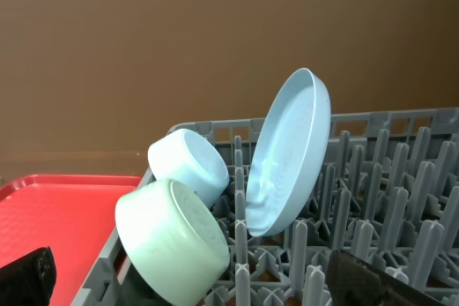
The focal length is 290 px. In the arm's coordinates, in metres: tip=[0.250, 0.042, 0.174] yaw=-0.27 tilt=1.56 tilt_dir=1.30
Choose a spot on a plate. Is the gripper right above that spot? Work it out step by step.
Plate: pixel (291, 149)
Spot straight below the gripper: below the picture
Offset right in the picture ≈ 0.112 m
Offset up in the picture ≈ 0.243 m
Picture right, in the arm's axes = (cos(yaw), sin(yaw)) = (cos(-0.27), sin(-0.27)) = (0.964, -0.267)
Picture up, in the arm's axes = (-sin(yaw), cos(yaw)) = (0.267, 0.964)
Move = offset right × picture right + offset up × picture up = 0.112 × (0.964, -0.267) + 0.243 × (0.267, 0.964) = (0.173, 0.204) m
Goal = tip + move = (0.250, 0.042) + (0.173, 0.204) = (0.423, 0.246) m
Distance to move = √(0.173² + 0.204²) = 0.267 m
Lined up (within 0.02 m)? 0.267 ≥ 0.02, so no
